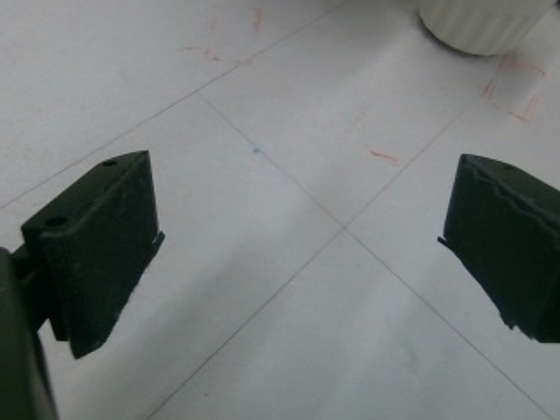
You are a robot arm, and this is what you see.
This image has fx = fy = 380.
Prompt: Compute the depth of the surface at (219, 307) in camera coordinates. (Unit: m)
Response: 0.132 metres

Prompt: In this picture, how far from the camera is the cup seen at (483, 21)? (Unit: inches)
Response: 7.3 inches

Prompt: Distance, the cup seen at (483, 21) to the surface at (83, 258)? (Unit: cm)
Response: 20.6 centimetres

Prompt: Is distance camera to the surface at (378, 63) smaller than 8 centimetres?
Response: no

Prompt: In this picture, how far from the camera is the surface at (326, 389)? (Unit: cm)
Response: 12.4 centimetres

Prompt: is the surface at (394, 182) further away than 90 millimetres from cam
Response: yes

